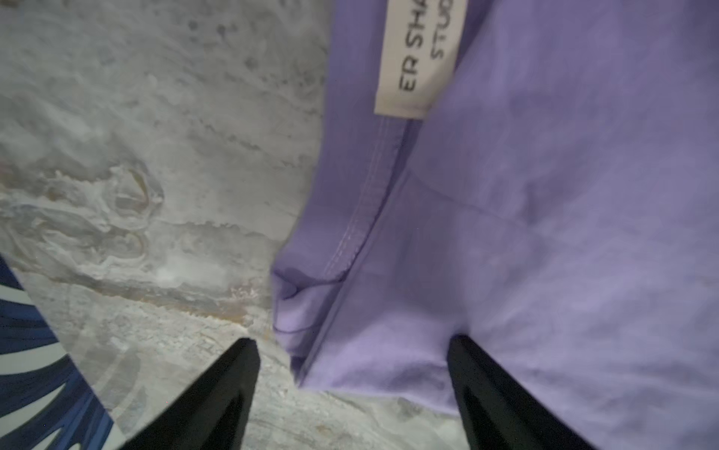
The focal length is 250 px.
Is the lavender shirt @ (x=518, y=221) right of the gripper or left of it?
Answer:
Going by the photo, right.
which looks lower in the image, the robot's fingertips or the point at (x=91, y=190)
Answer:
The robot's fingertips are lower in the image.
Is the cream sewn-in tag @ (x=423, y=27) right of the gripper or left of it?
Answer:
Going by the photo, right.
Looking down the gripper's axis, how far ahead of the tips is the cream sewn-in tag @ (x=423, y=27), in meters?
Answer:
Around 0.007 m to go.
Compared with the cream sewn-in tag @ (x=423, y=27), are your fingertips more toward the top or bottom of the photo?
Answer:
The fingertips are closer to the bottom edge than the cream sewn-in tag @ (x=423, y=27).
